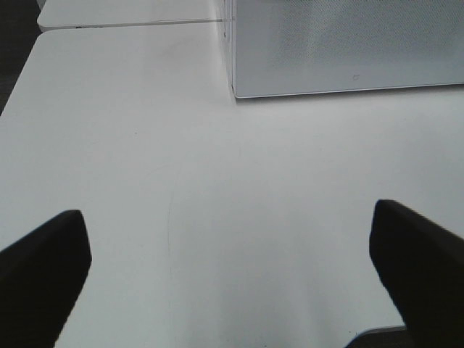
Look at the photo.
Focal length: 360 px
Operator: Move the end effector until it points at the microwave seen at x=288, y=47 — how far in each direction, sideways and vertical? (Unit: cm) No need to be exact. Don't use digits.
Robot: eight centimetres to the right, four centimetres up
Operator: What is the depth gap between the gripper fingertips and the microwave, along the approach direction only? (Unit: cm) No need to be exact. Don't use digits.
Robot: thirty-seven centimetres
